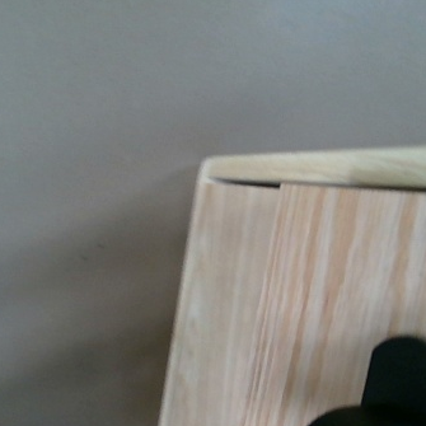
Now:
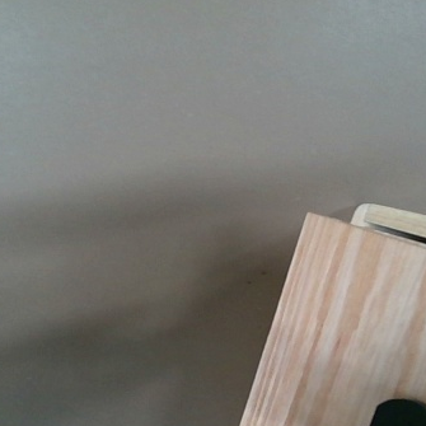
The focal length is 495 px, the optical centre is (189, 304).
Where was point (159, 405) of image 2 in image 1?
[4, 410]
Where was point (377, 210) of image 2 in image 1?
[221, 162]
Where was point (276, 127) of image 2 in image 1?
[89, 82]
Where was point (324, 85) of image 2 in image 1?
[140, 32]
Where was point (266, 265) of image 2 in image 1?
[107, 239]
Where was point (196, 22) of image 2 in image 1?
out of view
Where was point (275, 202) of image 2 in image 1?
[104, 167]
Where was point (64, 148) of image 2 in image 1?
out of view
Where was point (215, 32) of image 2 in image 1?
out of view
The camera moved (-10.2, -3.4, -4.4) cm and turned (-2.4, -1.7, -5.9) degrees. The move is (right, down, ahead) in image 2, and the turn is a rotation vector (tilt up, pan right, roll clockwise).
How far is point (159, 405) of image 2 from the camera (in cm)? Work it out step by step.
Same point in image 1: (4, 410)
Lens distortion: small
Corrected for the turn = (4, 410) rotated by (2.4, 1.7, 5.9) degrees = (13, 369)
Shift in x = 13 - 159 = -146 px
Pixels from centre = 13 - 189 = -176 px
Depth = (focal length * move right - pixels from centre * move ahead) / shift = (495 * (-10.2) - (-176) * (-4.4)) / (-146) = (-5049 - 774.4) / (-146) = -5823.4 / (-146) = 39.9 cm
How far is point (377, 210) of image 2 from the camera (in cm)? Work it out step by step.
Same point in image 1: (221, 162)
Lens distortion: small
Corrected for the turn = (221, 162) rotated by (2.4, 1.7, 5.9) degrees = (252, 144)
Shift in x = 252 - 377 = -125 px
Pixels from centre = 252 - 189 = 63 px
Depth = (focal length * move right - pixels from centre * move ahead) / shift = (495 * (-10.2) - 63 * (-4.4)) / (-125) = (-5049 - (-277.2)) / (-125) = -4771.8 / (-125) = 38.2 cm
